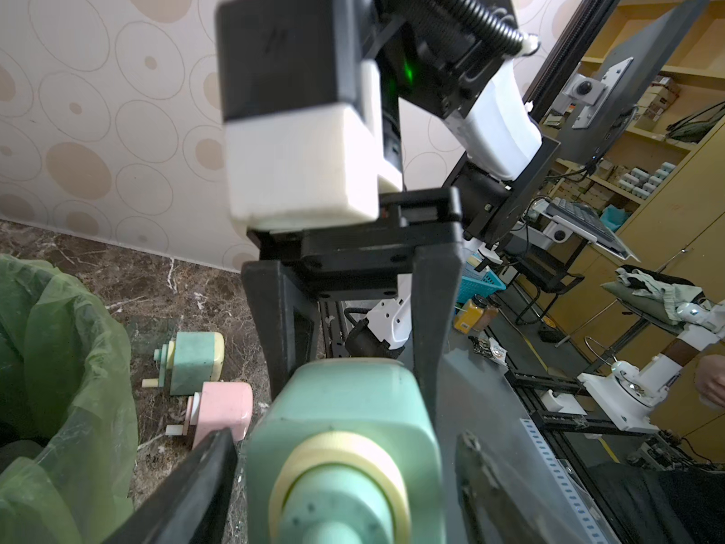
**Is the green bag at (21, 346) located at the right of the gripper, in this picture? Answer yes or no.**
No

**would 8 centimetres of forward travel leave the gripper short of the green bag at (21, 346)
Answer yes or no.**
Yes

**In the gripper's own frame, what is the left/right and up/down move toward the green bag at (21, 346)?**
26.2 centimetres left; 7.5 centimetres down

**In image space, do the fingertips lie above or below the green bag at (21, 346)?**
Below

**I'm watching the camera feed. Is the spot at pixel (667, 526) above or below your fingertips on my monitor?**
Below

